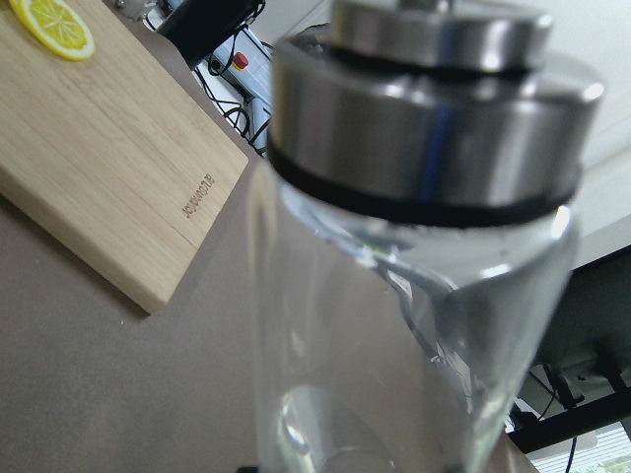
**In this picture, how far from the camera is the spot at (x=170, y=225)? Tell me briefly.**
Close to 0.340 m.

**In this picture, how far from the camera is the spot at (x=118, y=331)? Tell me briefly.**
Close to 0.279 m.

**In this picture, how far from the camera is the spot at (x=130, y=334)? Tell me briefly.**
Close to 0.284 m.

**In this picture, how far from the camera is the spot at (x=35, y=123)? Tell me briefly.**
Close to 0.287 m.

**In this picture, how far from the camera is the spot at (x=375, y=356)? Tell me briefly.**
Close to 0.294 m.

